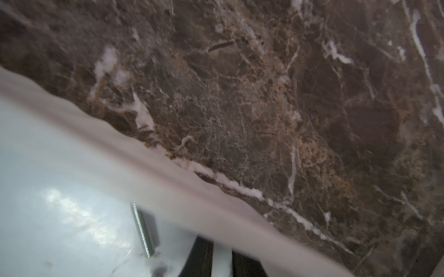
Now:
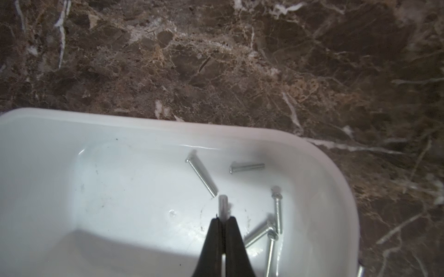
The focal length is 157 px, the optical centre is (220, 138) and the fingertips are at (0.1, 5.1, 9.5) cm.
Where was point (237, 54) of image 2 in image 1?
[268, 65]
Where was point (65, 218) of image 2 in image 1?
out of view
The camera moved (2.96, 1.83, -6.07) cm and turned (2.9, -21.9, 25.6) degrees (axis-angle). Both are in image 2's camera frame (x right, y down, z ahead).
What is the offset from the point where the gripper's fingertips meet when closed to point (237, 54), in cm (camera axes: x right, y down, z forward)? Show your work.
Same point in image 1: (268, 65)
Lens distortion: small
With the camera's turn undone = (268, 65) rotated by (-2.9, 21.9, -25.6) degrees = (297, 34)
Disparity in x = 297 - 237 = 60 px
Pixels from centre = 297 - 220 = 77 px
Depth = (focal length * move right - pixels from centre * move ahead) / disparity = (157 * 2.96 - 77 * (-6.07)) / 60 = (464.72 - (-467.39)) / 60 = 932.11 / 60 = 15.5 cm
Right of the camera ~ 1.7 cm
Down from the camera ~ -7.8 cm
From the fingertips = (right, down, depth) - fingertips = (1.7, -7.8, 15.5) - (0.1, 5.1, 9.5) = (1.6, -12.9, 6.0) cm
Is that point where the fingertips would close? no
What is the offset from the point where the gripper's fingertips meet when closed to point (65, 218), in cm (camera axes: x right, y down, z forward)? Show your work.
Same point in image 1: out of view, so can't triangulate
Estimated depth ~ 16.7 cm
Right of the camera ~ -16.6 cm
Down from the camera ~ 8.0 cm
From the fingertips = (right, down, depth) - fingertips = (-16.6, 8.0, 16.7) - (0.1, 5.1, 9.5) = (-16.7, 2.9, 7.2) cm
Is that point where the fingertips would close? no
